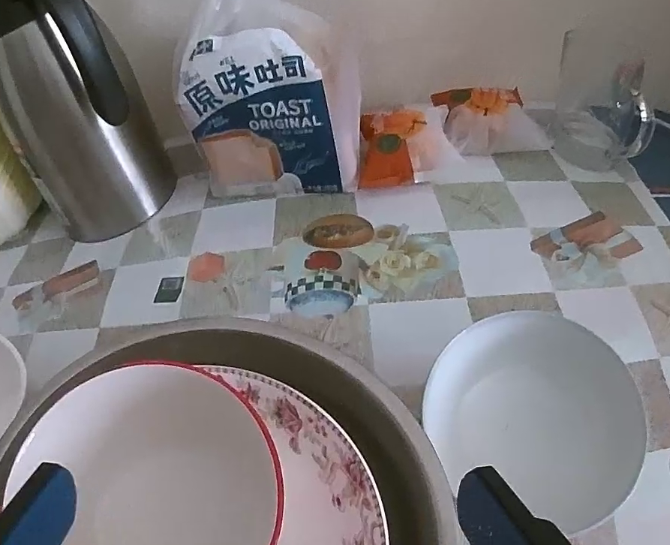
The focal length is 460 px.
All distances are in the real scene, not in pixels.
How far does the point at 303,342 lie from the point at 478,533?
0.138 meters

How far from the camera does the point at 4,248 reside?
40.6 cm

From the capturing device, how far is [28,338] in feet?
1.029

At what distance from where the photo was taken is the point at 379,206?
36.9 cm

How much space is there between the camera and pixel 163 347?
224 mm

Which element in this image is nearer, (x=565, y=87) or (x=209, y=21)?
(x=209, y=21)

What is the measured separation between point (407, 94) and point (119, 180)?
30.8 cm

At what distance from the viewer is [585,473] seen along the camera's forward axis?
0.187m

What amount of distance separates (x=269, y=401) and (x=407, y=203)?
0.717ft

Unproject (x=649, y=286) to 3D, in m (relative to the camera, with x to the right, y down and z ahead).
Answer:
(0.241, 0.001, 0.292)

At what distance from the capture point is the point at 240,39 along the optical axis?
11.53 inches

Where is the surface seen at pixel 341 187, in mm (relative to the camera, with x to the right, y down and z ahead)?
(7, -71, 381)

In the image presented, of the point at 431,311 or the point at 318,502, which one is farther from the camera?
the point at 431,311

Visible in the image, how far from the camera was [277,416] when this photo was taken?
0.205 metres

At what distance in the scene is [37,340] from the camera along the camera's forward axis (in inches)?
12.26

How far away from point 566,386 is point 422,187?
0.214 metres

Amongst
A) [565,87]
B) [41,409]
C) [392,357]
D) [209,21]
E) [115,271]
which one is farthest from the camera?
[565,87]

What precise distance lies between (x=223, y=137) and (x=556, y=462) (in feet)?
1.038

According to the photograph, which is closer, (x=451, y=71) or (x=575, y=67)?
(x=575, y=67)

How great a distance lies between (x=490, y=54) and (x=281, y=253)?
0.322 meters

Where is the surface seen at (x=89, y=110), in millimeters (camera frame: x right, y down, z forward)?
(-190, -137, 317)

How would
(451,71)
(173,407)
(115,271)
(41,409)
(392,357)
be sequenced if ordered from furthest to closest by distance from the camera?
(451,71)
(115,271)
(392,357)
(41,409)
(173,407)

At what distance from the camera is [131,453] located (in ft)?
0.581
